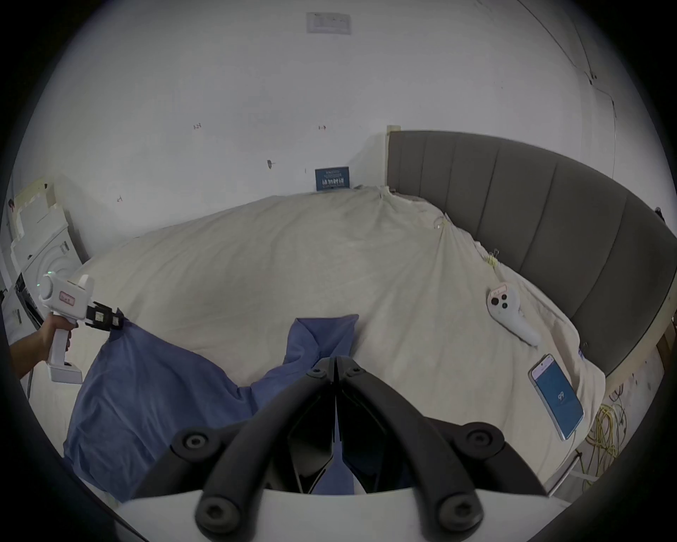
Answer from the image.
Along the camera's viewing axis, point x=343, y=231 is 53.2 cm out.
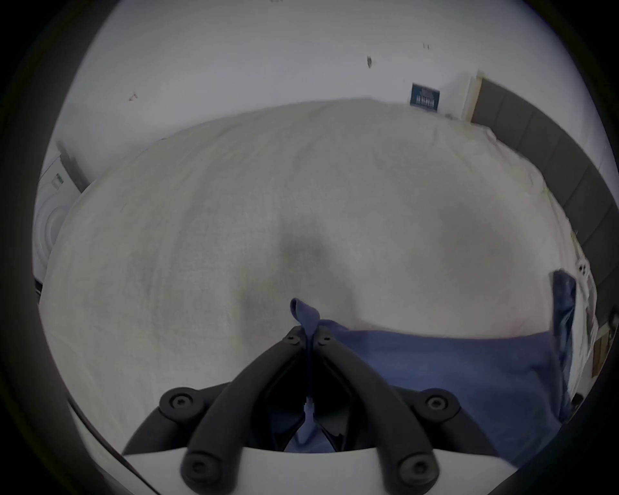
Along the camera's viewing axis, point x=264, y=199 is 20.7 cm out.
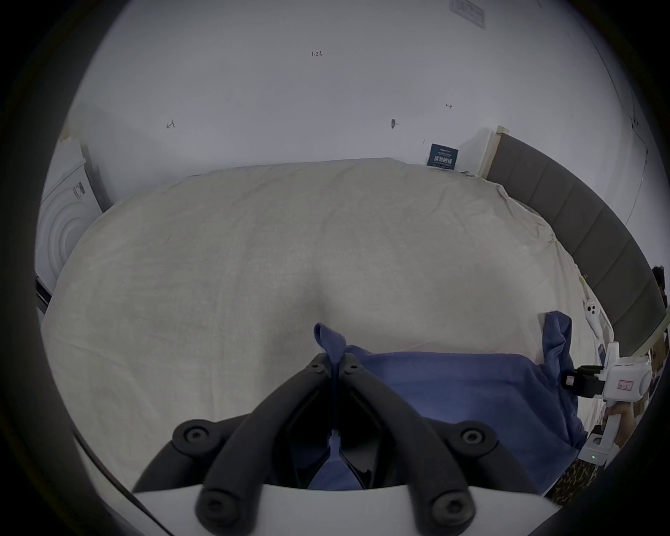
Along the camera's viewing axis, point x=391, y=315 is 26.8 cm out.
